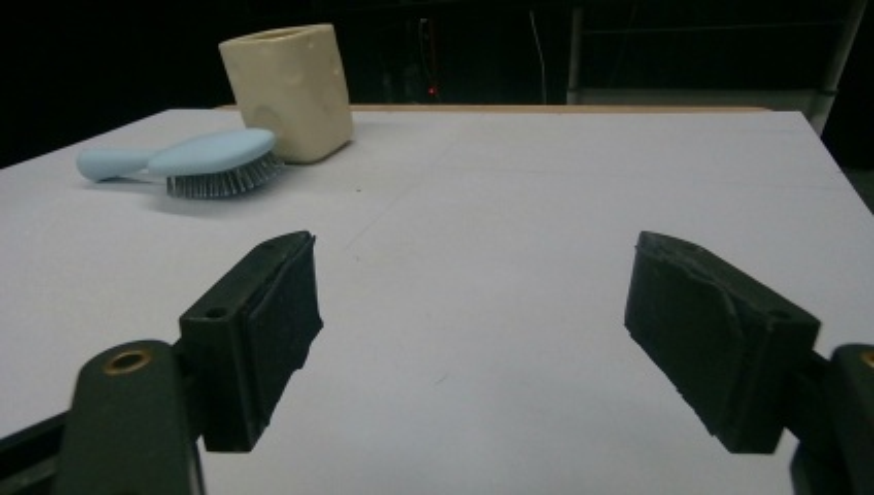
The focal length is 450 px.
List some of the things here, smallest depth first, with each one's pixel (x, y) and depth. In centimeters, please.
light blue hairbrush: [217, 163]; 33.2 cm
beige ceramic cup: [291, 83]; 36.9 cm

